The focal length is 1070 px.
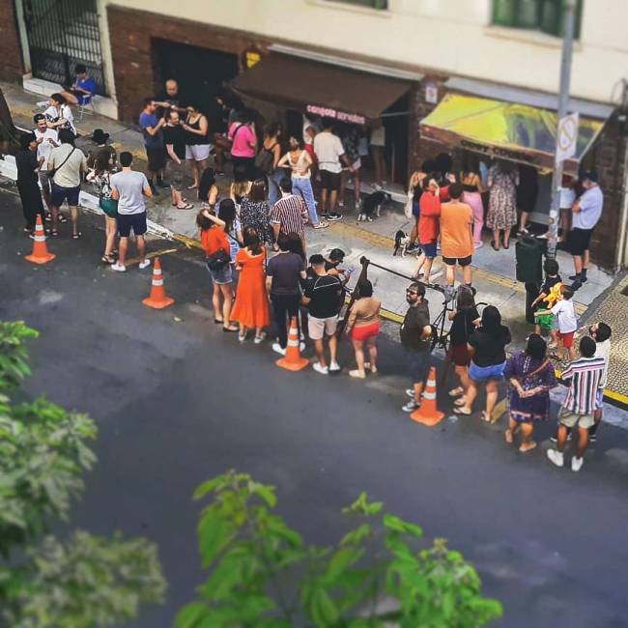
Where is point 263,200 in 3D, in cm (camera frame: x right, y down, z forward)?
(-69, -153, 1446)

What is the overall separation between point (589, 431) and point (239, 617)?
730 cm

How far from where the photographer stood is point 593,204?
14633mm

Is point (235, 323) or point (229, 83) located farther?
point (229, 83)

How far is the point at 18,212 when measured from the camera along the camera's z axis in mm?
17562

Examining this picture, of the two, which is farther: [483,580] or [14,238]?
[14,238]

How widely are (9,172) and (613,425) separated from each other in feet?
38.3

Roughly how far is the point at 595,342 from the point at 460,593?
19.2ft

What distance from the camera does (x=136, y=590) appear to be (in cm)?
543

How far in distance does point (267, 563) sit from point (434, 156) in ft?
38.5

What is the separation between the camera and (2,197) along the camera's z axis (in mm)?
18109

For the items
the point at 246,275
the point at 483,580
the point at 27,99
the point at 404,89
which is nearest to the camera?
the point at 483,580

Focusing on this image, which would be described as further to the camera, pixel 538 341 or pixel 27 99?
pixel 27 99

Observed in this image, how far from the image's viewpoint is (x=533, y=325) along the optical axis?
46.7 feet

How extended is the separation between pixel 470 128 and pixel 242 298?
4396 mm

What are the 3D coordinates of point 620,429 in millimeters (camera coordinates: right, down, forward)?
(3549, 1336, 12375)

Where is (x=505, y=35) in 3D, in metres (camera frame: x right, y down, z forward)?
(2.72, -3.95, 15.15)

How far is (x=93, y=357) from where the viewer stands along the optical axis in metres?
13.7

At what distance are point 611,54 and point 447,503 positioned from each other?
22.1 feet

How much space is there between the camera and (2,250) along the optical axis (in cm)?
1634

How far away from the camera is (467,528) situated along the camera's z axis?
10844mm

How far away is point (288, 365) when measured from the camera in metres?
13.5

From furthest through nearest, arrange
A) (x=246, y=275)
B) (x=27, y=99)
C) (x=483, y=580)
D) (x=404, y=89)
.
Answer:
(x=27, y=99)
(x=404, y=89)
(x=246, y=275)
(x=483, y=580)
